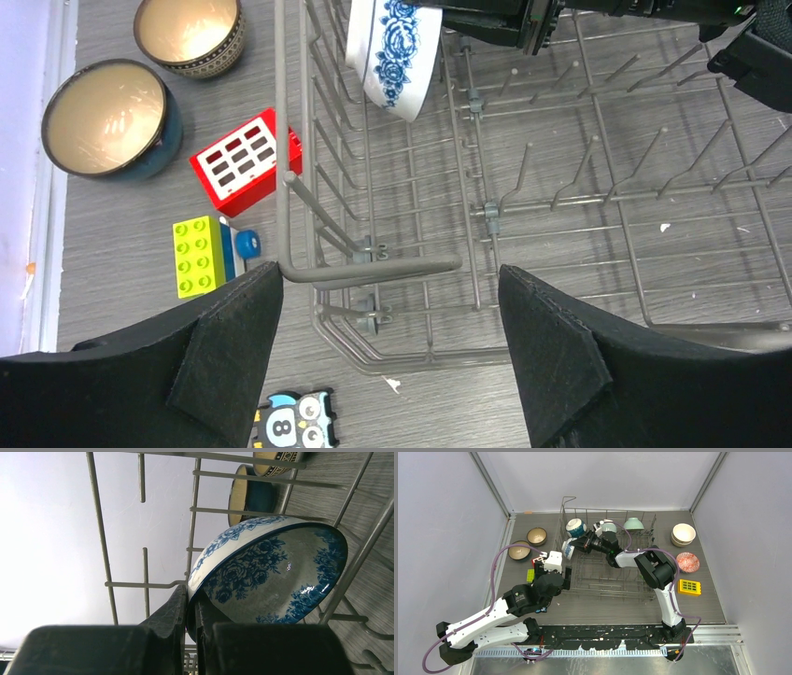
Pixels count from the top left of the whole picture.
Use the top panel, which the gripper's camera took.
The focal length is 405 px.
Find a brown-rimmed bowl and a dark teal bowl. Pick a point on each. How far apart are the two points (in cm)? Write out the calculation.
Brown-rimmed bowl: pixel (187, 28), depth ~ 42.5 cm
Dark teal bowl: pixel (107, 116), depth ~ 40.4 cm
Gap across the image ~ 12.2 cm
Depth gap = 42.5 - 40.4 = 2.1 cm
Distance = sqrt(gap across the image**2 + depth gap**2) = sqrt(12.2**2 + 2.1**2) = 12.4 cm
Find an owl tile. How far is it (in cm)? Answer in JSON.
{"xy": [291, 424], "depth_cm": 33.2}
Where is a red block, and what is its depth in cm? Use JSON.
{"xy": [247, 162], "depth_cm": 38.4}
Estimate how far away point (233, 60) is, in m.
0.421
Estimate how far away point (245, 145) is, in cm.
38.8
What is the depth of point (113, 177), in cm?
36.6
